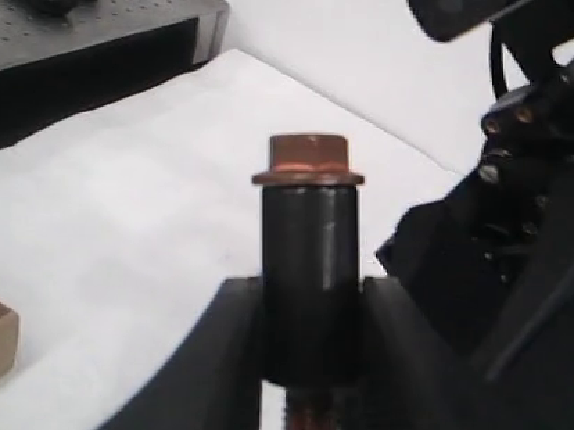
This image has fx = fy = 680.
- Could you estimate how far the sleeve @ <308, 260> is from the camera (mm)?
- ~112 mm
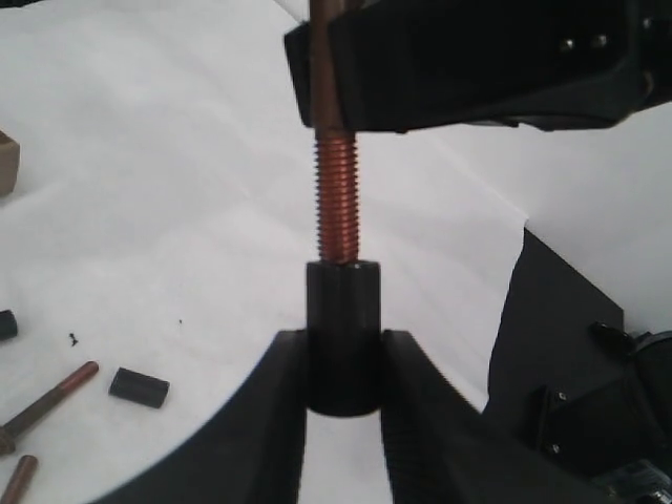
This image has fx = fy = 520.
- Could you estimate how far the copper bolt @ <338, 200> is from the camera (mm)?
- ~115 mm
